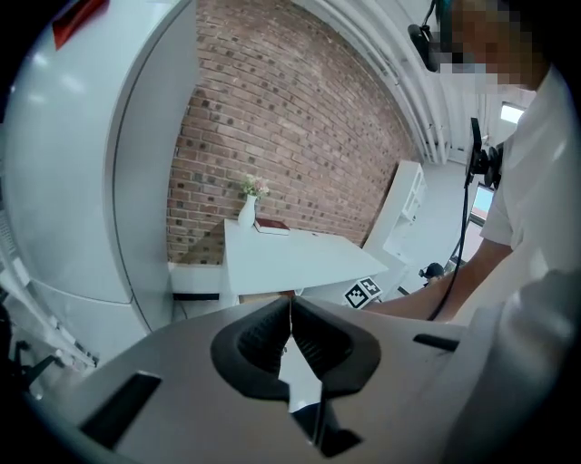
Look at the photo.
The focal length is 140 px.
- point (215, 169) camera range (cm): 75.6
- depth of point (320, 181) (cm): 118.6
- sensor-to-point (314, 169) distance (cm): 109.8
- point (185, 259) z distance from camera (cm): 90.3
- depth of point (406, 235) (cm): 237.4
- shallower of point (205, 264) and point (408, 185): point (205, 264)
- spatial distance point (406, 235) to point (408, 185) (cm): 132.7
